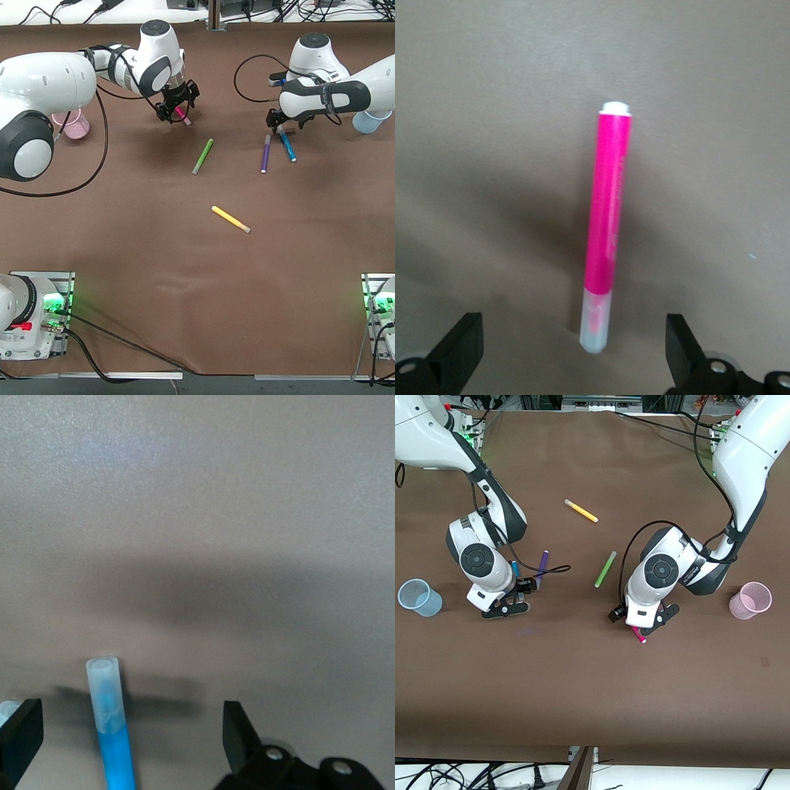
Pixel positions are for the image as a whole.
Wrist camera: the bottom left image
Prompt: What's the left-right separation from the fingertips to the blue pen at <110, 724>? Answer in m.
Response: 0.012 metres to the left.

